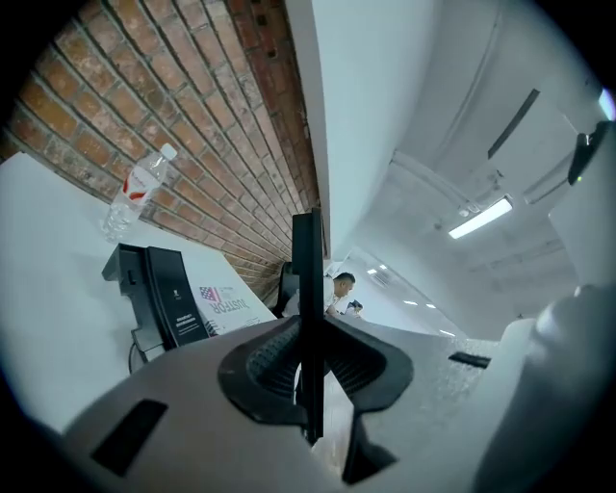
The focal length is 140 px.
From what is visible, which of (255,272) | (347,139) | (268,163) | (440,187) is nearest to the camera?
(268,163)

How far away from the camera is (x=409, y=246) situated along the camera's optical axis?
9.457 ft

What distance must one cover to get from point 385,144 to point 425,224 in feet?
7.052

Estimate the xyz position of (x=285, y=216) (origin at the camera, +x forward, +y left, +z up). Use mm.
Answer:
(961, 163, 199)

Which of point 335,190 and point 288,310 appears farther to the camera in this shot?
point 288,310

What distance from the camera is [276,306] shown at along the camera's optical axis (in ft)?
3.956

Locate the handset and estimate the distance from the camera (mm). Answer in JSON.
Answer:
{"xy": [309, 271], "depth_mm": 102}

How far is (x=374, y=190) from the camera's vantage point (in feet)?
6.986

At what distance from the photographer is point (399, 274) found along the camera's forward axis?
2.881 meters

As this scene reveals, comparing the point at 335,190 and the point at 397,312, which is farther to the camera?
the point at 397,312

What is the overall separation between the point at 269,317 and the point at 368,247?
120.39 inches

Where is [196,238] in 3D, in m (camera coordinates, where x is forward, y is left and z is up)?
(0.514, 0.466, 0.030)

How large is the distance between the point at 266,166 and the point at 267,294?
1.499 metres

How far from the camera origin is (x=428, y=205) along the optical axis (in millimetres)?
2072

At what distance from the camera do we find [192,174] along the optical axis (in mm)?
361

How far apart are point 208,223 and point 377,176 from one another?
194.9cm

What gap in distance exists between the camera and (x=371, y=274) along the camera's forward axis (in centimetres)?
563.2

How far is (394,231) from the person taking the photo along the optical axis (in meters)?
3.022
